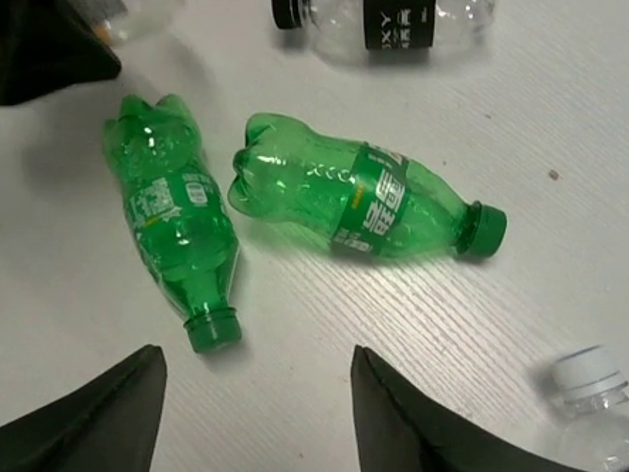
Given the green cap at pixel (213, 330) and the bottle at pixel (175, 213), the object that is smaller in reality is the green cap.
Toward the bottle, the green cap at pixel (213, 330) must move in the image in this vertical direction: up.
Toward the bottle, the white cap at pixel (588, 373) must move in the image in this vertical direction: up.
